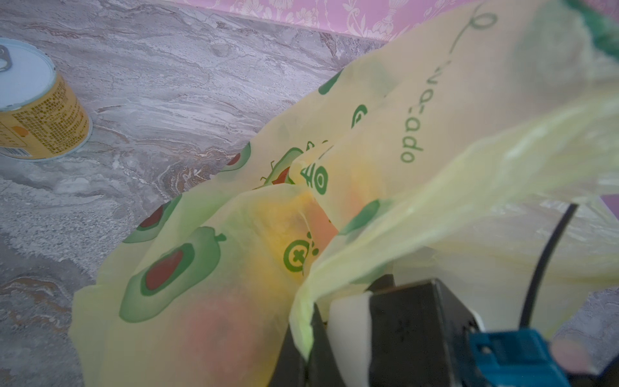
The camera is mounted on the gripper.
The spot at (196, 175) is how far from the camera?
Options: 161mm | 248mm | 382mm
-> 248mm
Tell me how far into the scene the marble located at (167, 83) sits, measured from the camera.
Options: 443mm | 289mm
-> 289mm
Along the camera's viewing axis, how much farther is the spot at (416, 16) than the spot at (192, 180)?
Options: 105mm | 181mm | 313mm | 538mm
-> 313mm
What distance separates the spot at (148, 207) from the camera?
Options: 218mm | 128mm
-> 218mm
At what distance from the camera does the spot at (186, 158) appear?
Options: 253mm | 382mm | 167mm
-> 253mm
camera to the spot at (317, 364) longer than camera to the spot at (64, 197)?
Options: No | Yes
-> No
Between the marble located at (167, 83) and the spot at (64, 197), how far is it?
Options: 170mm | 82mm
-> 170mm
